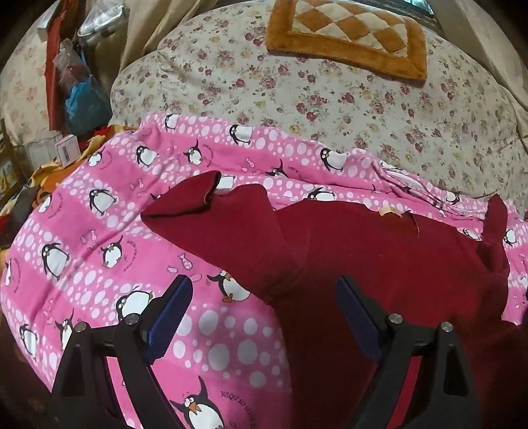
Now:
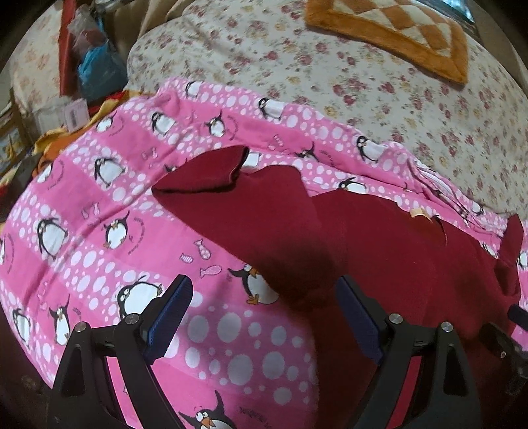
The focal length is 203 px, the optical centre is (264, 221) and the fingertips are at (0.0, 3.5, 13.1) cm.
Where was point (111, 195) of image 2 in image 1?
[105, 222]
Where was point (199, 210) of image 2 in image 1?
[181, 230]
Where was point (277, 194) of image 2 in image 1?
[242, 209]
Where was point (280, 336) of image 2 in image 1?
[252, 327]
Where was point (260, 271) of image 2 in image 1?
[234, 275]
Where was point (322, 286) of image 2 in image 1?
[284, 282]
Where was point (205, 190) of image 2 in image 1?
[185, 213]
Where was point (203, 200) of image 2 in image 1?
[184, 221]
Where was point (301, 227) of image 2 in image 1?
[267, 236]
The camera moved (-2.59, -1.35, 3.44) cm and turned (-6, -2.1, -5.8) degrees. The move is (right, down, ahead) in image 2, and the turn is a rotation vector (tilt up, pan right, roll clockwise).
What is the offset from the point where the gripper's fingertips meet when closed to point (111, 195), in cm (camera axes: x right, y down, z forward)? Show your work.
In image 1: (105, 222)
Lens distortion: too large to triangulate
Depth by eye ≈ 23.3 cm
Right of the camera ≈ -22.3 cm
Down from the camera ≈ -3.8 cm
Offset = (right, down, depth) - fingertips = (-22.3, -3.8, 23.3) - (0.0, 3.5, 13.1) = (-22.3, -7.3, 10.2) cm
Between the fingers? no
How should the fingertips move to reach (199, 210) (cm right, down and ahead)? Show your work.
In image 1: (181, 230)
Lens distortion: small
With the camera's turn undone = (181, 230) rotated by (6, 2.1, 5.8) degrees = (190, 201)
Shift in x = 190 - 199 = -9 px, too small to triangulate
Depth by eye ≈ 22.5 cm
Right of the camera ≈ -7.5 cm
Down from the camera ≈ -1.2 cm
Offset = (right, down, depth) - fingertips = (-7.5, -1.2, 22.5) - (0.0, 3.5, 13.1) = (-7.5, -4.7, 9.4) cm
Between the fingers? no
